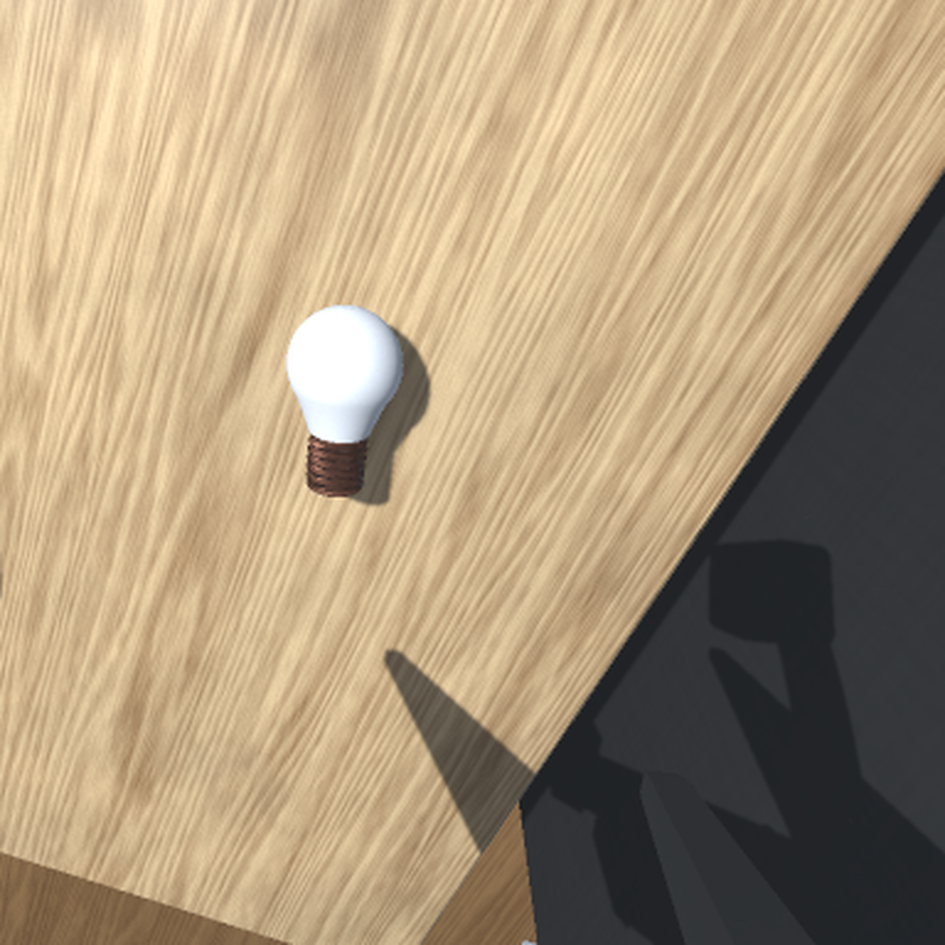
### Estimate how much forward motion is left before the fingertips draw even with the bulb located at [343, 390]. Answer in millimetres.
107

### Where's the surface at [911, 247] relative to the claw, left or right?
right

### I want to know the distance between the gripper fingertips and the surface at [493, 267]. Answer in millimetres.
148

